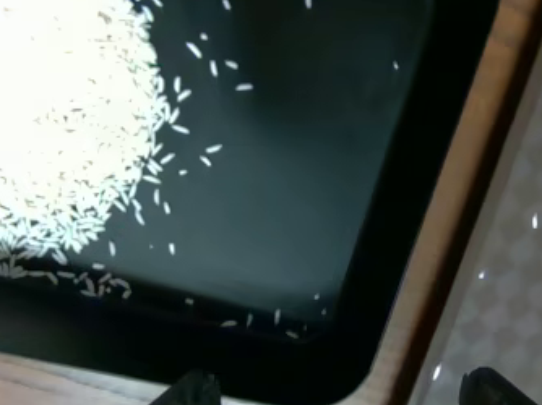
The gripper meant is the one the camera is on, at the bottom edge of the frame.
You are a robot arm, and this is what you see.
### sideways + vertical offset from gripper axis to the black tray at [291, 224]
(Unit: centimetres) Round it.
left by 2 / down by 3

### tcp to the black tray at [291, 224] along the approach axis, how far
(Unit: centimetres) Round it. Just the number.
13

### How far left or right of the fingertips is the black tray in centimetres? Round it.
left by 2

